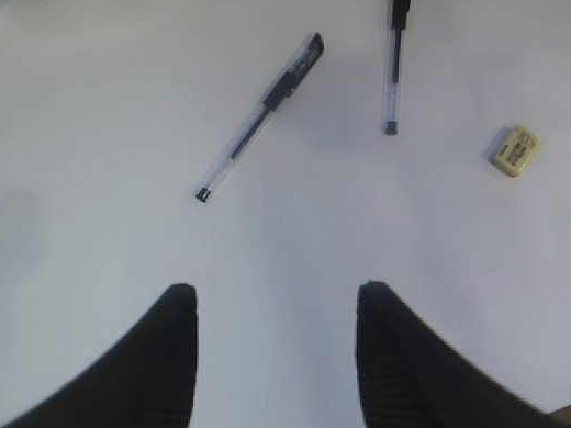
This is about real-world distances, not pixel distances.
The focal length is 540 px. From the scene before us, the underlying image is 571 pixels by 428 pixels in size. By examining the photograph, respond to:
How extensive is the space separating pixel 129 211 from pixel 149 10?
148mm

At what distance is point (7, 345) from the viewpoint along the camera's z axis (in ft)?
1.135

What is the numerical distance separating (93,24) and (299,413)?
30.4cm

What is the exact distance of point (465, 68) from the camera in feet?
1.353

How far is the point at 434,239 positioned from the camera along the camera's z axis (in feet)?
1.287

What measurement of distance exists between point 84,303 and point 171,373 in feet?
0.931

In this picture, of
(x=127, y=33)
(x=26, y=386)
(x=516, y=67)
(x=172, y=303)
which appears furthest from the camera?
(x=516, y=67)

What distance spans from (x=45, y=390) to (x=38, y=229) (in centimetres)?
10.1

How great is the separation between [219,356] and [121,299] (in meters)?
0.075

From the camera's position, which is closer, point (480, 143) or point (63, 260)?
point (63, 260)

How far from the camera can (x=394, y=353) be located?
0.299ft

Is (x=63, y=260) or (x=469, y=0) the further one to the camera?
(x=469, y=0)

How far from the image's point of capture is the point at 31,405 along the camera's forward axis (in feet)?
1.128

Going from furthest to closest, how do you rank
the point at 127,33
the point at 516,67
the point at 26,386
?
the point at 516,67, the point at 127,33, the point at 26,386

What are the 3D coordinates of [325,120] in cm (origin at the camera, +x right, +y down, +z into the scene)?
(2.9, -6.9, 39.3)

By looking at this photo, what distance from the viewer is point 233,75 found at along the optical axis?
0.387 meters

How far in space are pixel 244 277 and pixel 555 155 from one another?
25.0 cm

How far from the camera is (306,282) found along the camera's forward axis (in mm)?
376

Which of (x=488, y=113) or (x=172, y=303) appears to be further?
(x=488, y=113)

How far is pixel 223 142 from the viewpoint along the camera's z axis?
1.248 ft

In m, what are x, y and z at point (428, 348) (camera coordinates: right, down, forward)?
(0.023, 0.022, 0.091)

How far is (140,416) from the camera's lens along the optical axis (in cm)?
7.7

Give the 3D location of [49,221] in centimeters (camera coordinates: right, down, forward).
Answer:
(-15.7, 0.5, 35.8)
